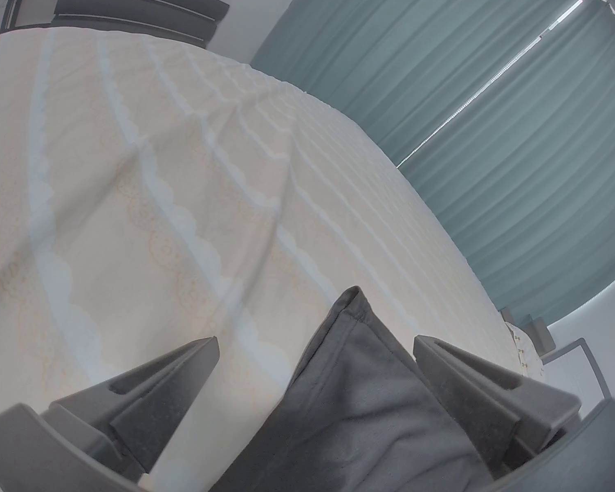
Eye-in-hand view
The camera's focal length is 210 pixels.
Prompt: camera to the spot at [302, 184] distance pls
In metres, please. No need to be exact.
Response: 0.25 metres

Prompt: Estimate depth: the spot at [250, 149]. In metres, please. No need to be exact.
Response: 0.22 metres

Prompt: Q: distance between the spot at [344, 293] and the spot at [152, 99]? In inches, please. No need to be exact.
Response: 10 inches

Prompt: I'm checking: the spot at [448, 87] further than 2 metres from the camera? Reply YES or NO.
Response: NO

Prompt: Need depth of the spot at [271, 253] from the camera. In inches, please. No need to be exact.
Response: 6 inches

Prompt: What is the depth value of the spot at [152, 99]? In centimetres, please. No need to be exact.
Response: 16 centimetres

